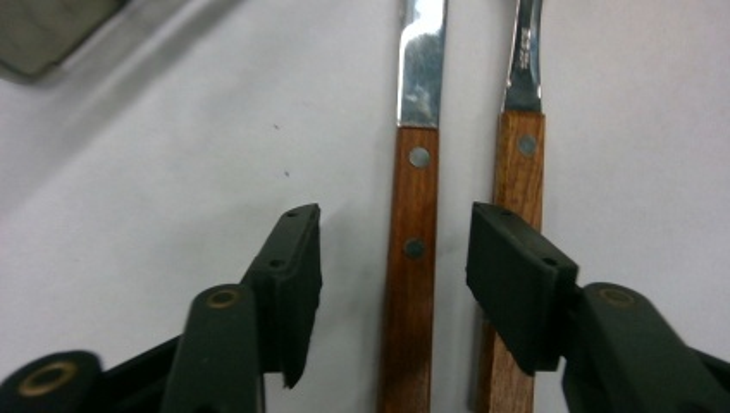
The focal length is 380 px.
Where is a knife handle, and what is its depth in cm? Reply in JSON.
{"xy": [403, 394], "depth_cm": 11.2}
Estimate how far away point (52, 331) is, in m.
0.117
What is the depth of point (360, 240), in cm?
12.0
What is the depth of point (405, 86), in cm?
11.8
